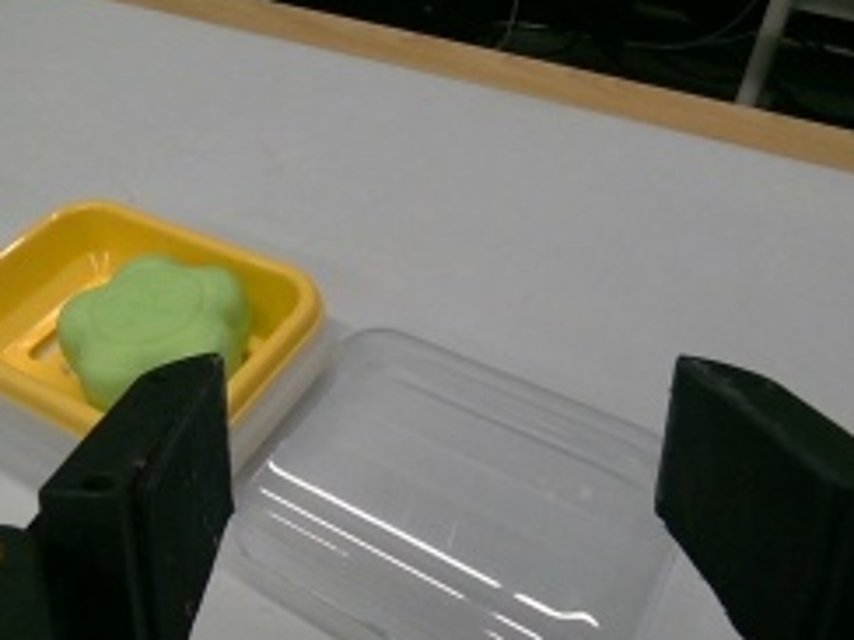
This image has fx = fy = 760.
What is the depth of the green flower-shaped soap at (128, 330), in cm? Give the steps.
Actual span ≈ 6.3 cm
Edge pixels: (61, 348), (247, 300)
Apparent span = sqrt((247 - 61)^2 + (348 - 300)^2) = 192 px
Distance from the camera = focal length * actual span / apparent span = 760 * 6.3 / 192 = 24.9 cm
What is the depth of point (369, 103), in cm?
42.4
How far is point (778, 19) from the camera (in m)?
1.42
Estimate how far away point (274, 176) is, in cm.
38.0
